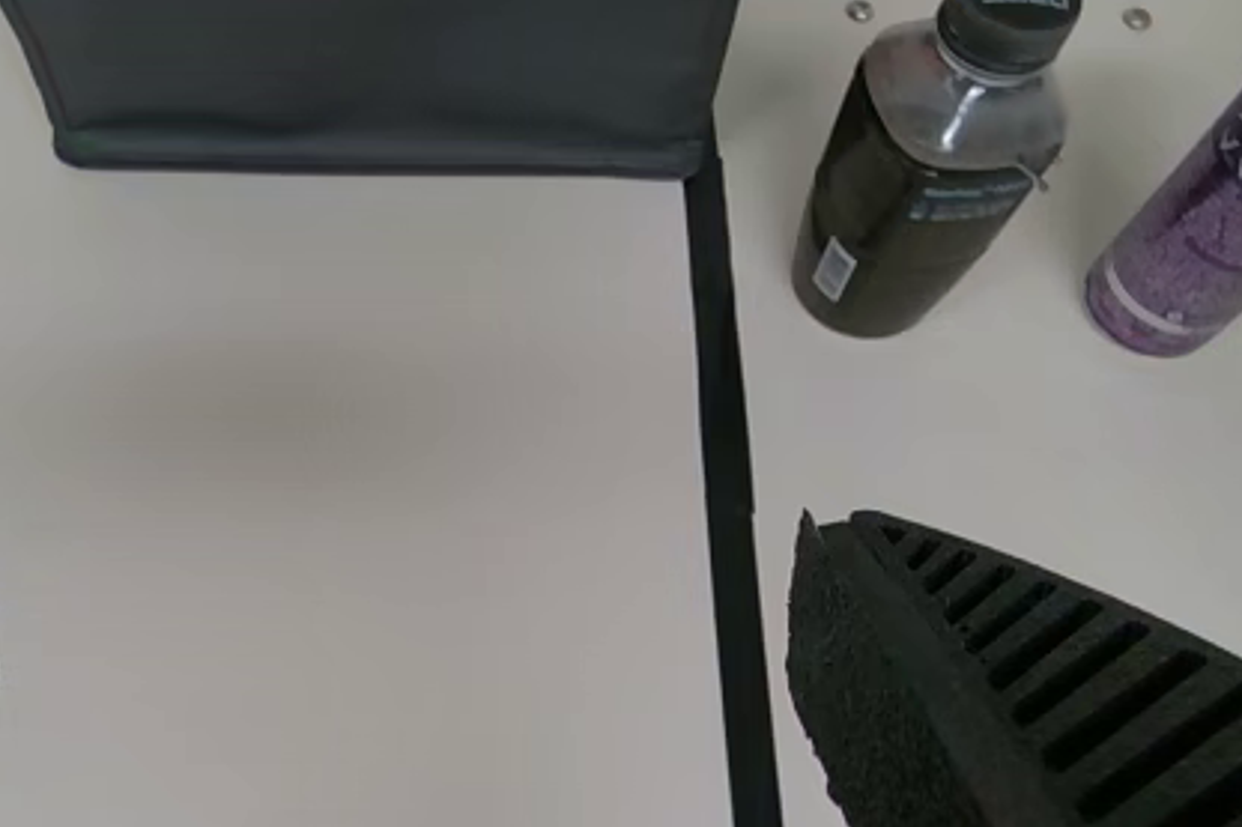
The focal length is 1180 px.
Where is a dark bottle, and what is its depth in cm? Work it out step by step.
Pixel: (953, 117)
Opposite edges: (854, 76), (1019, 203)
Apparent size = √((1019 − 854)² + (203 − 76)²) = 208 px
Actual size ≈ 7.4 cm
Distance = focal length × actual size ÷ apparent size = 1180 × 7.4 ÷ 208 = 42.0 cm
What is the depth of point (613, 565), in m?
0.465
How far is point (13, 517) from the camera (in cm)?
47.2
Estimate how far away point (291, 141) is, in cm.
53.3
